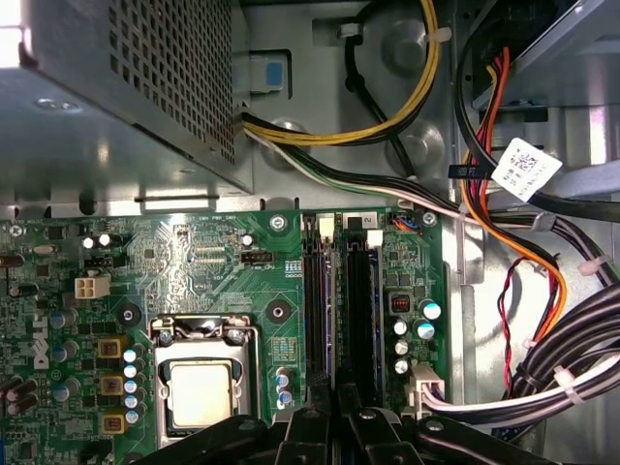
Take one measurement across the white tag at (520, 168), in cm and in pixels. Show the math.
Physical size ≈ 1.4 cm
Edge pixels: (501, 156), (545, 183)
Size in pixels = sqrt((545 - 501)^2 + (183 - 156)^2) = 52 px
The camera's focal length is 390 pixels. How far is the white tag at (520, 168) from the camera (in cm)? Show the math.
Depth = focal length * physical size / size in pixels = 390 * 1.4 / 52 = 10.5 cm
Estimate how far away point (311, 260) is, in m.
0.17
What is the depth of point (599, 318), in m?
0.12
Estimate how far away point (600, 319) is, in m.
0.12
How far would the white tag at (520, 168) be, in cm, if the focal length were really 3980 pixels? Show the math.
Depth = focal length * physical size / size in pixels = 3980 * 1.4 / 52 = 107.2 cm
